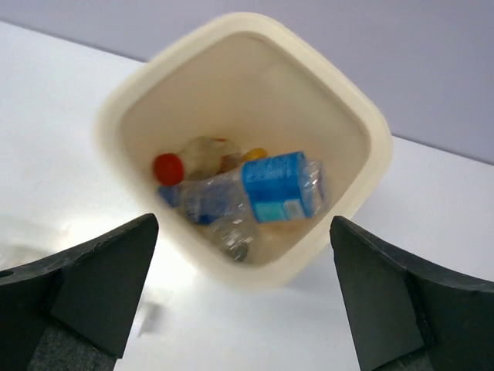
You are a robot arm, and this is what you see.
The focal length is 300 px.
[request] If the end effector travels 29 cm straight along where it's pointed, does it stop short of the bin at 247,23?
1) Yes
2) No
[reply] 2)
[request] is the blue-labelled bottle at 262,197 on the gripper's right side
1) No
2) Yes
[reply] 2)
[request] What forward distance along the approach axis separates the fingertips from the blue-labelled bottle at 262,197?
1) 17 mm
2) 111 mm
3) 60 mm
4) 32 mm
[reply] 2)
